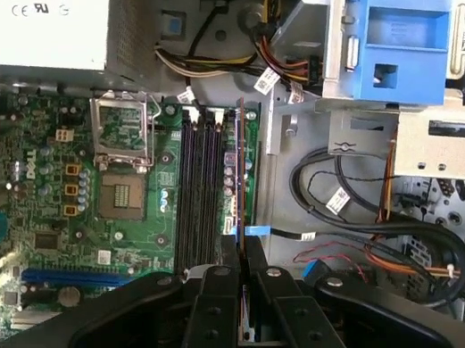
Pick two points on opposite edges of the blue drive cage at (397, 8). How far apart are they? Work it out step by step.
Actual size ≈ 4.5 cm
Edge pixels: (349, 5), (451, 13)
Size in the image = √((451 − 349)² + (13 − 5)²) = 102 px
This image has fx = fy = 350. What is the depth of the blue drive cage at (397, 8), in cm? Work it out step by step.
Distance from the camera = focal length × actual size ÷ size in the image = 350 × 4.5 ÷ 102 = 15.4 cm
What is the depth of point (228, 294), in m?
0.098
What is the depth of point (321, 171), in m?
0.328
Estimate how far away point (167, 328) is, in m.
0.104
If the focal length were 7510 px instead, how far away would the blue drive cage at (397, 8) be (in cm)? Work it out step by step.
Distance from the camera = focal length × actual size ÷ size in the image = 7510 × 4.5 ÷ 102 = 331.3 cm
